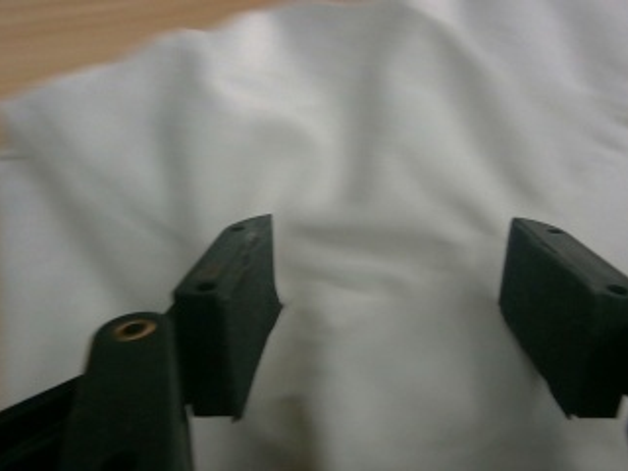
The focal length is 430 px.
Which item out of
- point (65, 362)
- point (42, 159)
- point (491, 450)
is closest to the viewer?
point (491, 450)

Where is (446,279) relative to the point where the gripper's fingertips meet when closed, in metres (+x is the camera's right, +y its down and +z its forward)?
(0.028, 0.014, 0.038)

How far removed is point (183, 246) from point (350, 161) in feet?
0.235

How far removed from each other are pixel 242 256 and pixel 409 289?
0.077 metres

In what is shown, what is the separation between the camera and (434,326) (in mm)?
134

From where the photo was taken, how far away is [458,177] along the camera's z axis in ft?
0.546

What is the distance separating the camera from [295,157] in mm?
173

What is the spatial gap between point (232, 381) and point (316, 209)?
0.093m

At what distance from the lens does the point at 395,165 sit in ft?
0.555

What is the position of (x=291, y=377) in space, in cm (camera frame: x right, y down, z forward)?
(-0.6, 3.8, 11.5)

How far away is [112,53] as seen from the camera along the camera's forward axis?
220 mm

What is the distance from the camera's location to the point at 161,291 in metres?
0.136

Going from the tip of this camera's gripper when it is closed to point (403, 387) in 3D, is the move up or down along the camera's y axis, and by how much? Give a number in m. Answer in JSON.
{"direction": "down", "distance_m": 0.040}

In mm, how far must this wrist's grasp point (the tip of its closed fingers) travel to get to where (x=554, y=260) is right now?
40

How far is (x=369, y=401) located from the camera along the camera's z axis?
0.111 metres

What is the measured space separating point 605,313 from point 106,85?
0.211m

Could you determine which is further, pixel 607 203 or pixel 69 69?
pixel 69 69

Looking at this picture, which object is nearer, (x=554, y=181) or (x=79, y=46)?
(x=554, y=181)

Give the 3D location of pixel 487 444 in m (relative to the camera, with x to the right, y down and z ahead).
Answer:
(0.045, 0.054, 0.105)

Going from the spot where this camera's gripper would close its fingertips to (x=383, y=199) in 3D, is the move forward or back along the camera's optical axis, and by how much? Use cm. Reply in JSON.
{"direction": "forward", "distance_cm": 5.2}

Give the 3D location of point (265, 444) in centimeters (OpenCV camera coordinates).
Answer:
(-1.1, 4.8, 10.0)

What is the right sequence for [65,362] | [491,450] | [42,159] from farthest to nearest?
[42,159] > [65,362] > [491,450]

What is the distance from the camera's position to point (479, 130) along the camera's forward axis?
177 millimetres

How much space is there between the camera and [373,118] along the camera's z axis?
0.595ft

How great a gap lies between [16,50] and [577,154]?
265 millimetres

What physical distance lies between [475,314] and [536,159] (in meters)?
0.078
